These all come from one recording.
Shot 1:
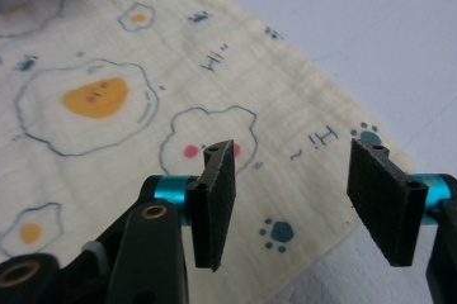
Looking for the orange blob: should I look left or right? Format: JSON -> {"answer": "left"}
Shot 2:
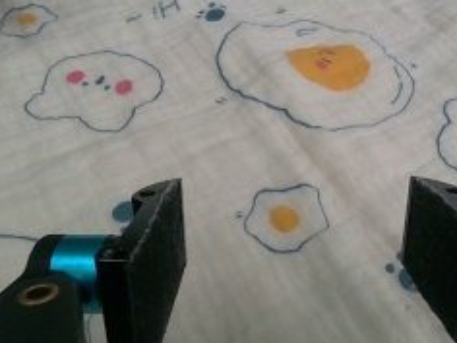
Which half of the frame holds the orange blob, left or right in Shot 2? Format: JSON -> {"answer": "right"}
